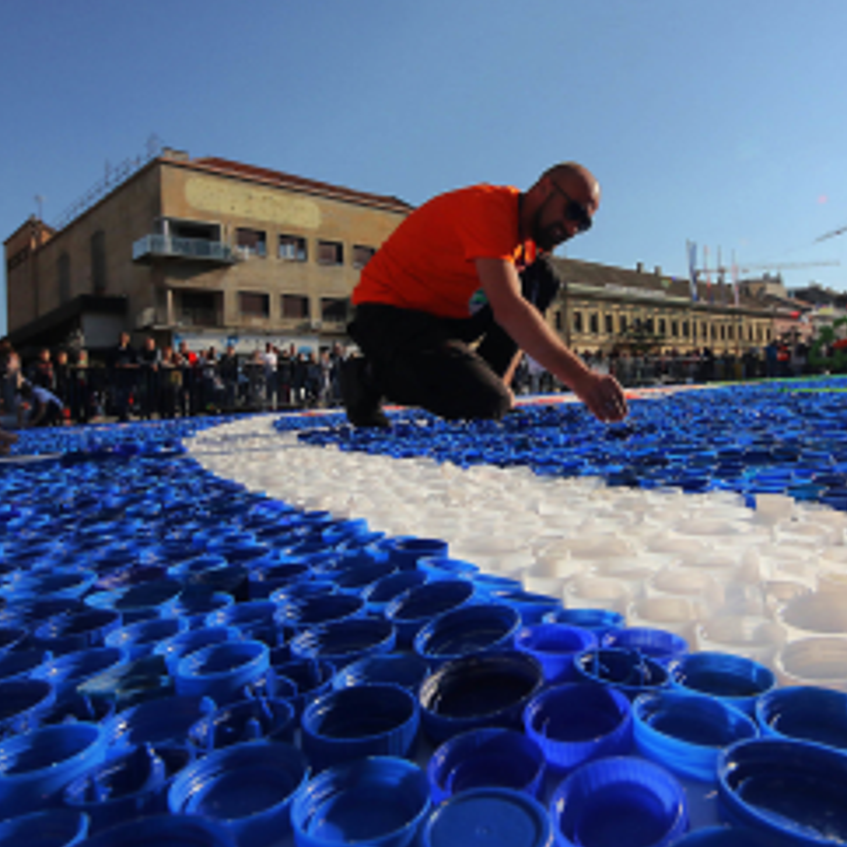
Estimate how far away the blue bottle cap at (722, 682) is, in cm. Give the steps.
Opposite edges: (674, 660), (768, 690)
Real span ≈ 3.4 cm
Apparent span = √((768 - 674)² + (690 - 660)²) = 99 px
Focal length ≈ 640 px
Distance = focal length × real span / apparent span = 640 × 3.4 / 99 = 22.0 cm
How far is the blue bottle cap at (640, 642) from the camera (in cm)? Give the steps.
Opposite edges: (608, 631), (685, 652)
Real span ≈ 3.1 cm
Apparent span = √((685 - 608)² + (652 - 631)²) = 80 px
Distance = focal length × real span / apparent span = 640 × 3.1 / 80 = 24.8 cm
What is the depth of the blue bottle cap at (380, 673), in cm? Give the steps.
Opposite edges: (337, 672), (428, 674)
Real span ≈ 3.3 cm
Apparent span = √((428 - 337)² + (674 - 672)²) = 91 px
Distance = focal length × real span / apparent span = 640 × 3.3 / 91 = 23.2 cm
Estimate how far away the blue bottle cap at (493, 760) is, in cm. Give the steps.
Opposite edges: (425, 770), (546, 762)
Real span ≈ 3.4 cm
Apparent span = √((546 - 425)² + (770 - 762)²) = 121 px
Distance = focal length × real span / apparent span = 640 × 3.4 / 121 = 18.0 cm
